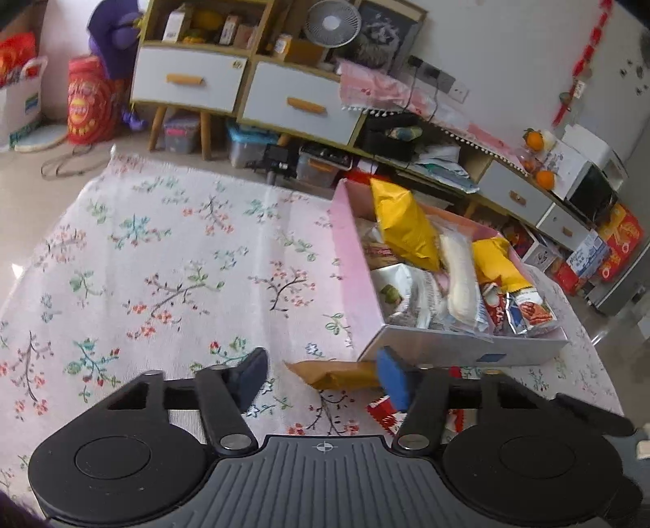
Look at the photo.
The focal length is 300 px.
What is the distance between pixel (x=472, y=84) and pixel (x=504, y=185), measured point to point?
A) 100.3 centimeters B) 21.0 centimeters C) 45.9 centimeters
C) 45.9 centimeters
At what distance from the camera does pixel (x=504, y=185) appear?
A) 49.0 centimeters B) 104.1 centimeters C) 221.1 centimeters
B) 104.1 centimeters
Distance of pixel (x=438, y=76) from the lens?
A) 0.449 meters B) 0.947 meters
B) 0.947 meters
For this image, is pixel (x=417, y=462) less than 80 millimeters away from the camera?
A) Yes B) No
A) Yes
